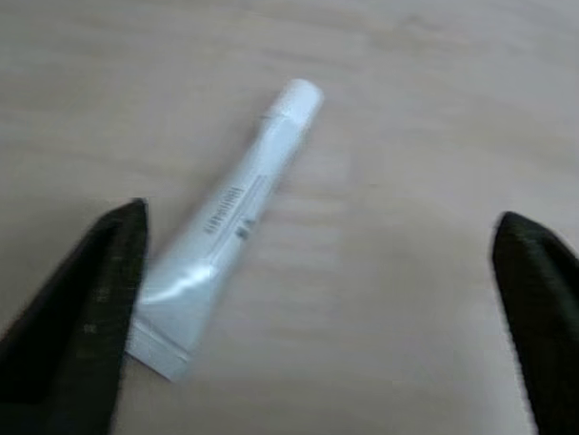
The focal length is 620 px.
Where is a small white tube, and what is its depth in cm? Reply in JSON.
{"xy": [188, 275], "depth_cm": 12.7}
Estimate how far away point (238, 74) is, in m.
0.155
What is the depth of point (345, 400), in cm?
13.1
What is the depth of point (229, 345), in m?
0.131
